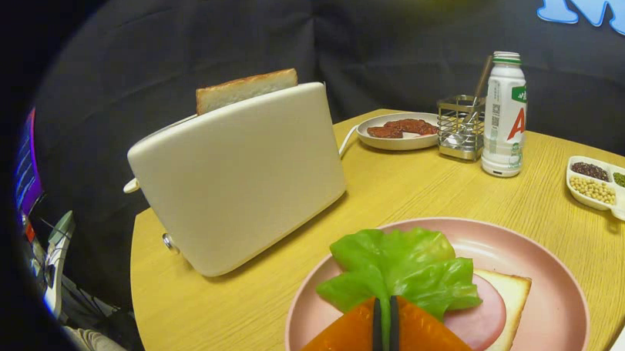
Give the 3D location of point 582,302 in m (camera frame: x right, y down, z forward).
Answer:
(0.176, 0.099, 0.072)

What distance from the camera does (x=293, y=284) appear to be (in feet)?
0.75

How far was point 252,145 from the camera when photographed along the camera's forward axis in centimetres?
24.2

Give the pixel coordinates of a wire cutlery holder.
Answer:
(460, 125)

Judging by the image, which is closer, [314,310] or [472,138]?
[314,310]

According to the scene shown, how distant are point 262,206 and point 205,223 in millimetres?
66

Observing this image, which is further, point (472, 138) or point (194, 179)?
point (472, 138)

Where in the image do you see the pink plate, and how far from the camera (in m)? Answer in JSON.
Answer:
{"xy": [556, 302], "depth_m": 0.096}

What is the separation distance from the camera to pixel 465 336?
0.10 m

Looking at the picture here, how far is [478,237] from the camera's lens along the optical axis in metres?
0.19

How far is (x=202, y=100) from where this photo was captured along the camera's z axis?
0.22 metres

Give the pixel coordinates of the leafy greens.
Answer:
[400, 269]

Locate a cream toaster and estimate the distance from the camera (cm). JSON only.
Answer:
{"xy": [242, 175], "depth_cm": 24.5}

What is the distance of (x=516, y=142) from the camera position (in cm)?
25.7

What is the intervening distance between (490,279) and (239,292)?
9.35 inches

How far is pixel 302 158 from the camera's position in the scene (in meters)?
0.28

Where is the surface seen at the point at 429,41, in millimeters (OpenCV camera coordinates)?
(317, -494, 621)

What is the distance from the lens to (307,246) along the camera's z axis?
28.0 cm

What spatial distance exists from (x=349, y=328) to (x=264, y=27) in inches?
43.58

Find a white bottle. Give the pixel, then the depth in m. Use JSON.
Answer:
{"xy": [504, 115], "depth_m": 0.250}

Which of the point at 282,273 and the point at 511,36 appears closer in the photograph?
the point at 282,273

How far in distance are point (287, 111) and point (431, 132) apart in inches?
14.12
